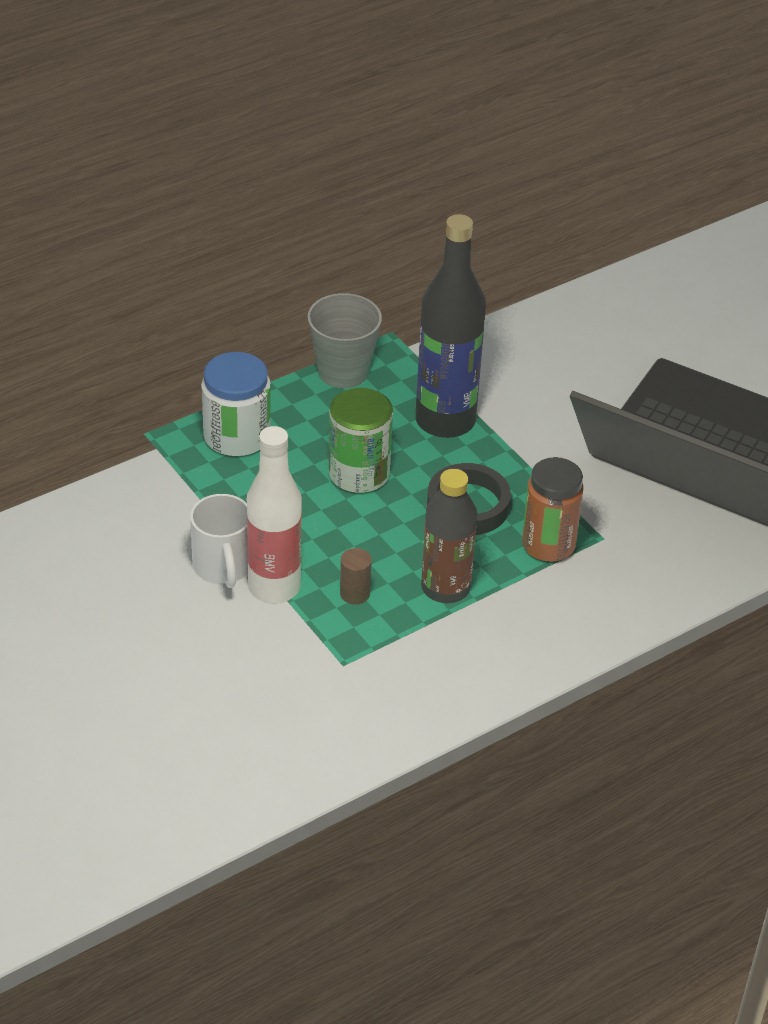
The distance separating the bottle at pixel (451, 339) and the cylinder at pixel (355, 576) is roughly 1.1 ft.
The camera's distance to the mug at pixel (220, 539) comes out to 7.8 ft.
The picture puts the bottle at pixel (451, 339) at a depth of 8.2 ft.
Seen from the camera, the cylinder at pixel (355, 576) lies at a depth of 7.8 ft.
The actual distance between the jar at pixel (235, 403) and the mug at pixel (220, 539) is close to 0.7 ft.
